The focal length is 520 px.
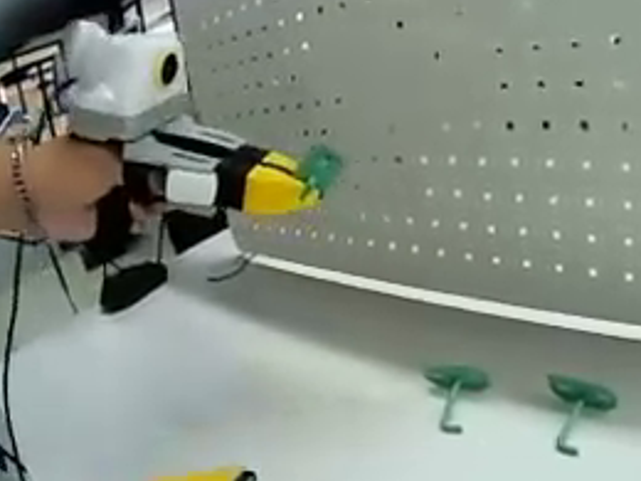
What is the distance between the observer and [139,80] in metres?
0.308

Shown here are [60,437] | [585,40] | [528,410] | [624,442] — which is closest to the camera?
[624,442]

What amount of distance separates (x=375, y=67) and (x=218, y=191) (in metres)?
0.156

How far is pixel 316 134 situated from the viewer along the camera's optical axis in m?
0.460

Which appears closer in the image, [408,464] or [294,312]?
[408,464]

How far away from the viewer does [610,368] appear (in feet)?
0.967

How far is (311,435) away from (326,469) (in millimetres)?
35

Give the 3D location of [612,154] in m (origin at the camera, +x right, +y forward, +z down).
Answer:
(0.173, 0.274, -0.053)

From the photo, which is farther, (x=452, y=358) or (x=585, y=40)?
(x=452, y=358)

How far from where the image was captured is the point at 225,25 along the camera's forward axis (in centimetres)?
49.4

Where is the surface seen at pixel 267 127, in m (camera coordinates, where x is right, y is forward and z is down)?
(-0.055, 0.508, -0.110)

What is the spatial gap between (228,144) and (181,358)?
0.724 ft

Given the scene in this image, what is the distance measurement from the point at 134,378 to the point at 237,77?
0.308 meters

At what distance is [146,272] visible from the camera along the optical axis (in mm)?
665

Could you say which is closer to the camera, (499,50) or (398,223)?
(499,50)

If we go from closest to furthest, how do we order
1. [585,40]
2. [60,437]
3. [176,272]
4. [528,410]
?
[585,40], [528,410], [60,437], [176,272]

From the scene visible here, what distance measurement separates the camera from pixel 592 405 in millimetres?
267

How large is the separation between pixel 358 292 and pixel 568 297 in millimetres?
209

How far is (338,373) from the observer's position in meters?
0.385

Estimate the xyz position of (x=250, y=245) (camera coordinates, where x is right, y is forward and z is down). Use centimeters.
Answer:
(-8.6, 63.3, 0.6)

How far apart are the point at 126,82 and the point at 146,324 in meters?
0.330

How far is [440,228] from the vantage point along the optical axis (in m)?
0.402

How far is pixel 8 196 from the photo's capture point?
0.317 m
